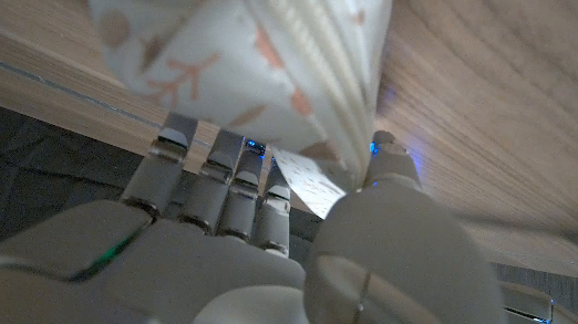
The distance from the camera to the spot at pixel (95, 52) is 15.7 centimeters.
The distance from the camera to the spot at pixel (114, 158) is 53.8 centimeters.
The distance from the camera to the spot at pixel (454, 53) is 9.4 centimeters.
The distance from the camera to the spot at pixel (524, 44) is 8.5 centimeters.
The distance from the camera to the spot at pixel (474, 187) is 21.0 centimeters.
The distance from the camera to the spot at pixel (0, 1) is 13.2 centimeters.
